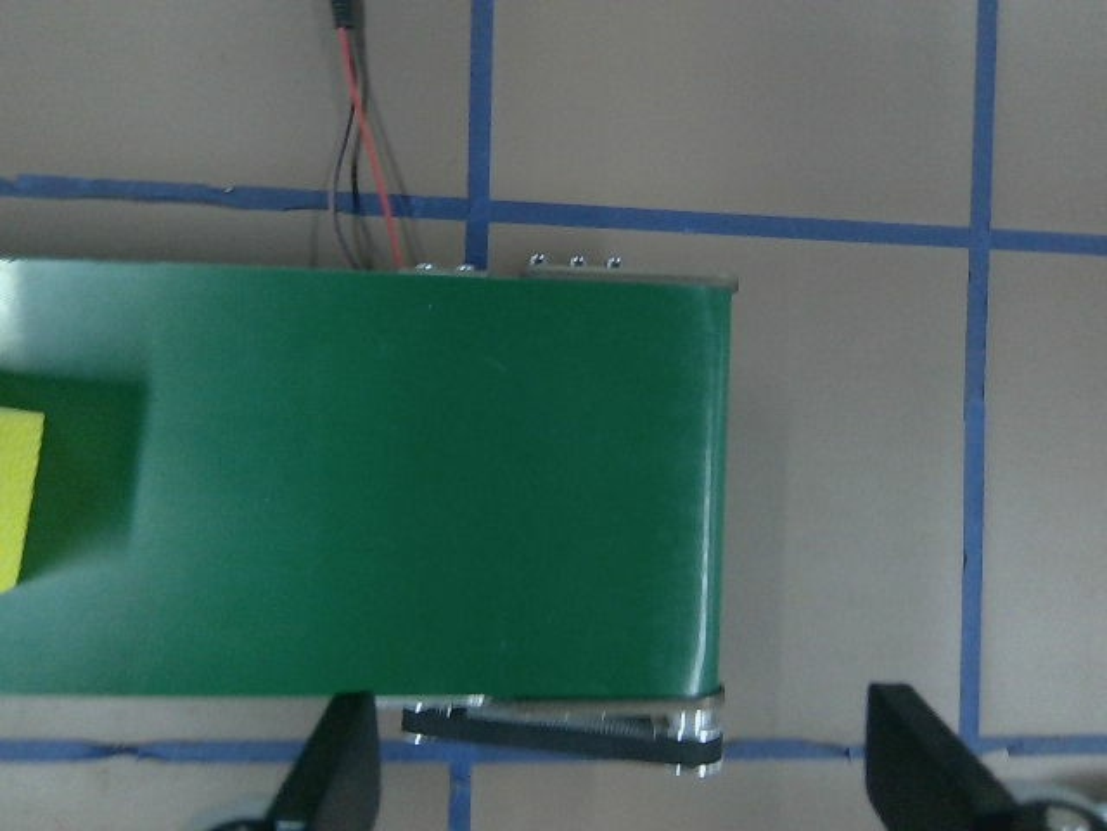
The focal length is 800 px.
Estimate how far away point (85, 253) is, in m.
0.342
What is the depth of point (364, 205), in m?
0.351
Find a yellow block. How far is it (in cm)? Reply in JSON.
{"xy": [16, 494], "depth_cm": 26.7}
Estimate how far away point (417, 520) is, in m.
0.284
